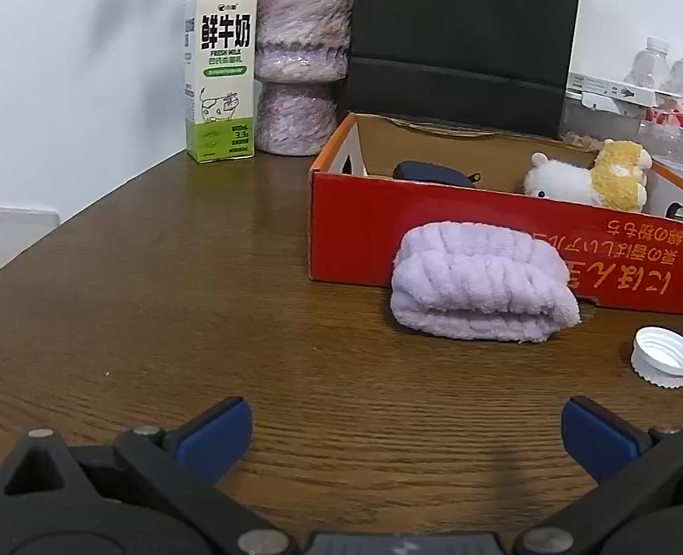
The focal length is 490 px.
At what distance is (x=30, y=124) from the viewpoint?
0.743 meters

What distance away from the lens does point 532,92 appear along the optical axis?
503 mm

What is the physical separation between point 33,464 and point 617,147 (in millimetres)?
500

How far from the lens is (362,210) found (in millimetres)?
278

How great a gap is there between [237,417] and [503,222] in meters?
0.198

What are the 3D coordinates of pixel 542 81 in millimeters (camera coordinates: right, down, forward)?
(226, -228, 494)

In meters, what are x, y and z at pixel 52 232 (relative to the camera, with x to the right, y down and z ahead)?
(-0.251, -0.038, 0.364)

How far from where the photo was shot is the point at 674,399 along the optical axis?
0.682 feet

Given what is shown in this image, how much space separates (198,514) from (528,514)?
0.137 metres

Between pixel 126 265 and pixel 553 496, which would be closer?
pixel 553 496

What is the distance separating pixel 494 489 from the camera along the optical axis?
0.550ft

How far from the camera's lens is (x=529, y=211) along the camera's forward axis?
26.3 cm

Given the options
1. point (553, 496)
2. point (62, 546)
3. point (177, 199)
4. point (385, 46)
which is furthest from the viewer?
point (385, 46)

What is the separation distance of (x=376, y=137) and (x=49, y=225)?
0.699 m

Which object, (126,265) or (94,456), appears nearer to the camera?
(94,456)

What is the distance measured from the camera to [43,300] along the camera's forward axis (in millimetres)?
272

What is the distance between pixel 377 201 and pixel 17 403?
0.221m

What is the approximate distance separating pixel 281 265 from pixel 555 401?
196 millimetres

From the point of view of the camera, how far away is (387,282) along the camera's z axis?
0.300m

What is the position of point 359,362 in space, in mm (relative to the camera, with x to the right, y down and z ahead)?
(8, 42, 238)

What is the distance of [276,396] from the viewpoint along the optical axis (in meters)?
0.214

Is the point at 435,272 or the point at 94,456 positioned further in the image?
the point at 435,272

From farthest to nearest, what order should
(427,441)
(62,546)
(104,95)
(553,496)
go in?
(104,95)
(427,441)
(553,496)
(62,546)
